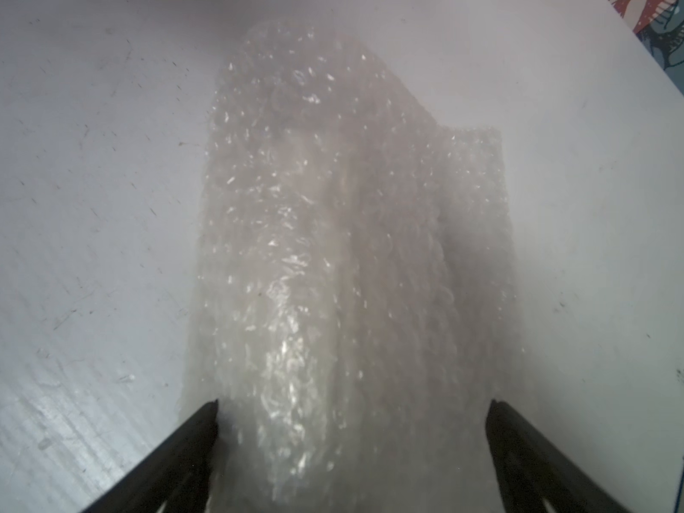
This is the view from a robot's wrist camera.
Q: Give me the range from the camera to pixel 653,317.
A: 19.8 cm
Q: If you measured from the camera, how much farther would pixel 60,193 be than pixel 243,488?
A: 3.7 cm
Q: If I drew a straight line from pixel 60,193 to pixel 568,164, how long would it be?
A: 30.6 cm
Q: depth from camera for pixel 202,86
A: 15.2 cm
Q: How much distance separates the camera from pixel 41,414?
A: 11.4 cm
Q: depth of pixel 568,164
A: 20.9 cm
